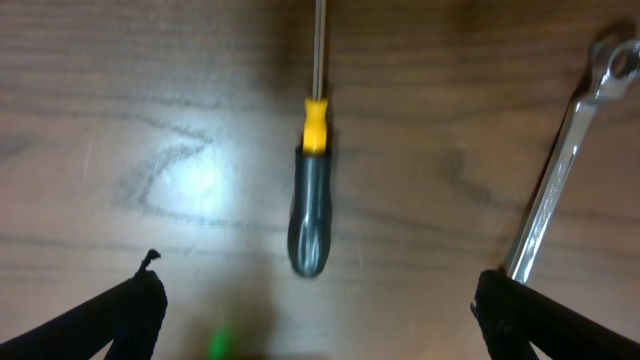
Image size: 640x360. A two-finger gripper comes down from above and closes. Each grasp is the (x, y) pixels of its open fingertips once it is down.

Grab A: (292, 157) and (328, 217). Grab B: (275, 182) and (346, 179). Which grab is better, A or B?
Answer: B

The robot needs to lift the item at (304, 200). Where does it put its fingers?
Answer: [[272, 189], [350, 189]]

